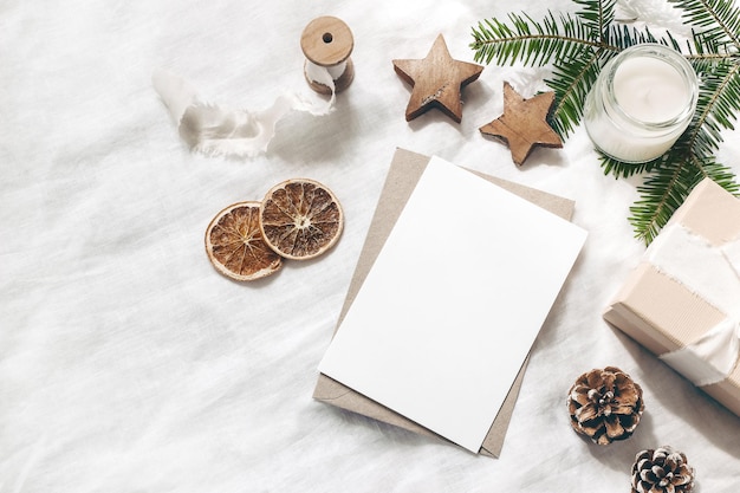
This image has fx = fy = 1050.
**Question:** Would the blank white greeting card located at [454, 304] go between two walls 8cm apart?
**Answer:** No

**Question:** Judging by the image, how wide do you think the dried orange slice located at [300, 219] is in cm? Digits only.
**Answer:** 5.7

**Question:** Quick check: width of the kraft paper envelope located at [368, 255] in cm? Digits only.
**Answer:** 13.1

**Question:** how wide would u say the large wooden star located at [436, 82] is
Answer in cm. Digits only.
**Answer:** 5.9

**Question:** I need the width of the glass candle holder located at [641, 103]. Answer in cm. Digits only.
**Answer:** 8.1

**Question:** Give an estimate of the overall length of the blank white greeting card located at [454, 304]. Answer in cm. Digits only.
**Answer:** 16.6

